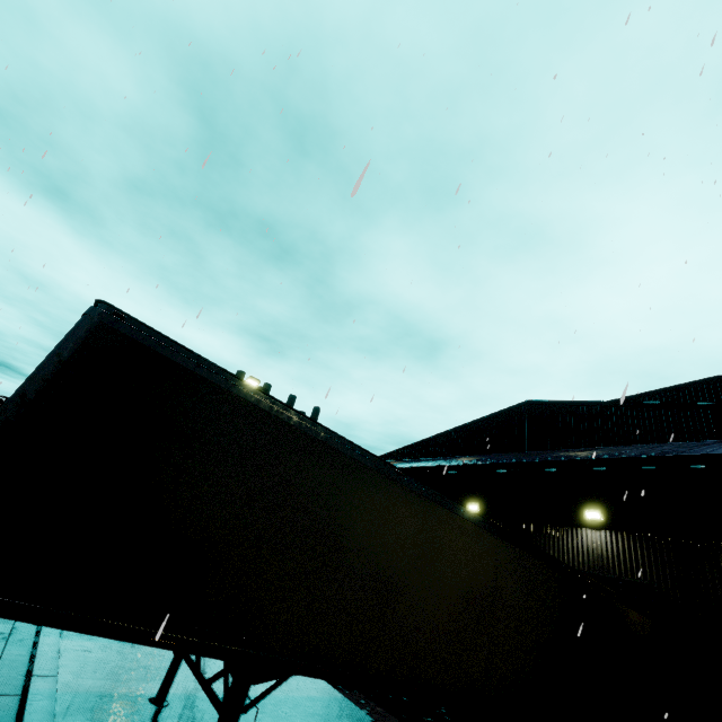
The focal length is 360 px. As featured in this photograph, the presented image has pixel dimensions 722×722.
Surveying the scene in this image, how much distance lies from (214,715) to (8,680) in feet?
10.0

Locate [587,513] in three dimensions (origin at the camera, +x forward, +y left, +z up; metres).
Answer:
(12.79, -8.01, -5.42)

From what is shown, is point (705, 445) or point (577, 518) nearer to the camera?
point (705, 445)

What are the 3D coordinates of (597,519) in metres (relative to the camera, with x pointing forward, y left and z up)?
(12.57, -8.23, -5.52)

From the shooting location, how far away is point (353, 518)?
5297 millimetres

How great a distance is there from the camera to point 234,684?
4.09m

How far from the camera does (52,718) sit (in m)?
4.35

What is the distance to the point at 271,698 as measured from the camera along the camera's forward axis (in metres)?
6.37

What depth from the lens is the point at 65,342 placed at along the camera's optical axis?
12.4ft

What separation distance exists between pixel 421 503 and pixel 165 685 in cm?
468

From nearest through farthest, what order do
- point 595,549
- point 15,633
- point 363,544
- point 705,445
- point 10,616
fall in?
1. point 10,616
2. point 363,544
3. point 15,633
4. point 705,445
5. point 595,549

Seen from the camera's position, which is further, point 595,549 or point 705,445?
point 595,549

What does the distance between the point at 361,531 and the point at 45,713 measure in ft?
14.2

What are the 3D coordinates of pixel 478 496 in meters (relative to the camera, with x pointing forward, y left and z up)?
(16.61, -5.42, -6.25)

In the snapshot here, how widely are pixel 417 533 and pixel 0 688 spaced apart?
20.7 feet

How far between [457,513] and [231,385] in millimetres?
4670

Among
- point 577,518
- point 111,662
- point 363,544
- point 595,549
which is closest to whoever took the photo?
point 363,544

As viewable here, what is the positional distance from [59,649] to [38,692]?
1687 mm

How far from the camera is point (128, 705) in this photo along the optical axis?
5055 millimetres

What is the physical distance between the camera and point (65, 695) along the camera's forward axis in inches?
194

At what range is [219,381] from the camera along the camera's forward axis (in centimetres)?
460

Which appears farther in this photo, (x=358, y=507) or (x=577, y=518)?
(x=577, y=518)

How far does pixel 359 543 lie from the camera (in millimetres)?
5254
